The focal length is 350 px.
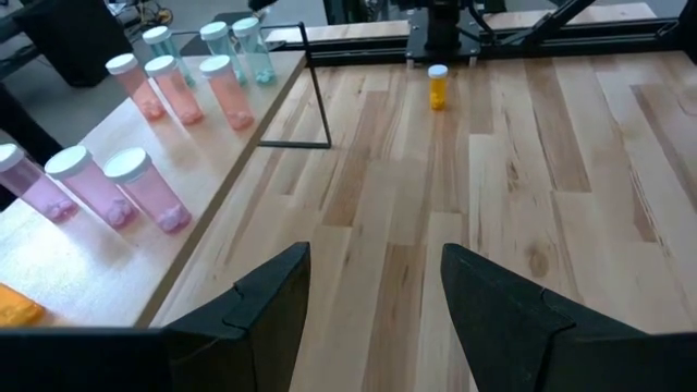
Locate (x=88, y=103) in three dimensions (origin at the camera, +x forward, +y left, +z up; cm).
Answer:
(259.3, 194.7, 70.4)

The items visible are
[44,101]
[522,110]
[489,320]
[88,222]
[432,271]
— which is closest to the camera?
[489,320]

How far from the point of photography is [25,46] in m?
2.94

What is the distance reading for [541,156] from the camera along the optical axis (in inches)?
17.20

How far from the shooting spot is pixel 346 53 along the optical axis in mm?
667

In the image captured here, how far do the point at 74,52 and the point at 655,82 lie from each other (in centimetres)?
349.7

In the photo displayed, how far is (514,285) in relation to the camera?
3.01 inches

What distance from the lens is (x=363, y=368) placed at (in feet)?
1.01

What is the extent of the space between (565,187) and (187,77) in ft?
1.47

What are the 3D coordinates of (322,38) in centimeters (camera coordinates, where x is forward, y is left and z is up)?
(74.3, 5.9, 33.9)

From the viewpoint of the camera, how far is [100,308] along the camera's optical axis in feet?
0.70

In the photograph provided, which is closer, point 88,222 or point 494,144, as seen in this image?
point 88,222

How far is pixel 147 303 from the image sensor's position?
213mm

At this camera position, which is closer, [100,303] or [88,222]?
[100,303]

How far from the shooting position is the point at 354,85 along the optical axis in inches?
24.25

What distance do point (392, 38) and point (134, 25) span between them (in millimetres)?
3829

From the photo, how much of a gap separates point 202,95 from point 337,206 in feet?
0.64
